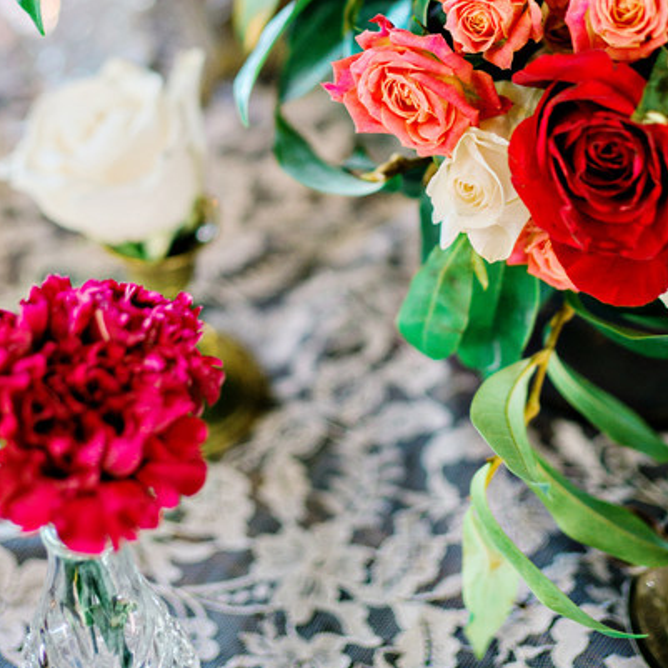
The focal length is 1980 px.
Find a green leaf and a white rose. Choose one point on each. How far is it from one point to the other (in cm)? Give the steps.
Green leaf: pixel (553, 485), depth ~ 63.5 cm
White rose: pixel (117, 154), depth ~ 69.7 cm
Offset across the image ~ 18.1 cm
Depth offset = 69.7 - 63.5 = 6.2 cm
Total distance = sqrt(offset across the image**2 + depth offset**2) = sqrt(18.1**2 + 6.2**2) = 19.1 cm
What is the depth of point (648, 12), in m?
0.552
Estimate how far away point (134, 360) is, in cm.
55.1
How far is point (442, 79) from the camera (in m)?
0.582
